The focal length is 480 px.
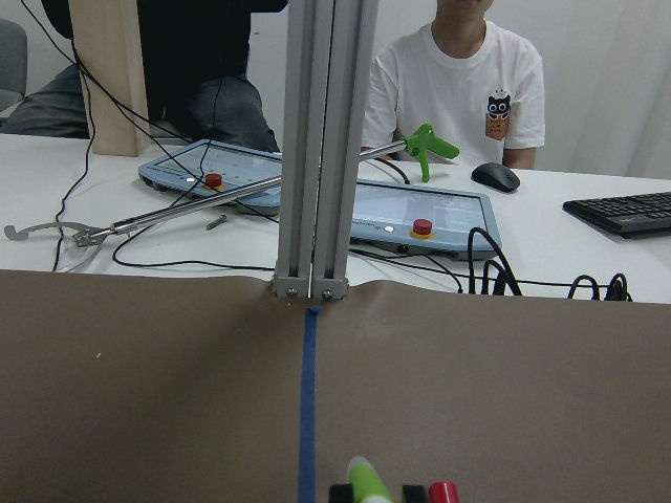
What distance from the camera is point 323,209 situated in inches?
15.97

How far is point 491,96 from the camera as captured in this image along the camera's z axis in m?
1.285

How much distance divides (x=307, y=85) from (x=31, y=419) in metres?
0.297

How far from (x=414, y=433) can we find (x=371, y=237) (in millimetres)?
432

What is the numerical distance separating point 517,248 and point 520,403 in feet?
1.596

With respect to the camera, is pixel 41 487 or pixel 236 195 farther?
pixel 236 195

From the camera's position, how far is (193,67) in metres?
1.259

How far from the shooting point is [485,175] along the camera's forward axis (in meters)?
1.055

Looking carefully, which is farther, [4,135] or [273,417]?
[4,135]

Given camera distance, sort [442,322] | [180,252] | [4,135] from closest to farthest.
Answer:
1. [442,322]
2. [180,252]
3. [4,135]

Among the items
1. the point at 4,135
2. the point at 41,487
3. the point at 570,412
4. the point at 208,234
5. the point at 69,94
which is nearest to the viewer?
the point at 41,487

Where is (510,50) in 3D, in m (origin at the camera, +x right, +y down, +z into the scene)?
(0.458, -0.523, 1.269)

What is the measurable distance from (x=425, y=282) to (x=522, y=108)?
830 mm

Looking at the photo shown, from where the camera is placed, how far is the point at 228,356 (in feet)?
1.251

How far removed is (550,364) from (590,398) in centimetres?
4.1

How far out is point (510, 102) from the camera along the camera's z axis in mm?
1297

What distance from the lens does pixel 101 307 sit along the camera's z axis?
420 millimetres

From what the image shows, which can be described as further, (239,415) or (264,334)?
(264,334)

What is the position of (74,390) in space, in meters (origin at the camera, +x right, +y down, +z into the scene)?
(-0.183, 0.099, 0.340)

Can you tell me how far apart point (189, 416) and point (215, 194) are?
506mm

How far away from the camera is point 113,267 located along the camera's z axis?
0.666 meters

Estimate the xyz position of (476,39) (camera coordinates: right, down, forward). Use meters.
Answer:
(0.363, -0.544, 1.248)

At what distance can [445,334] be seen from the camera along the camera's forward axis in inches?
16.92
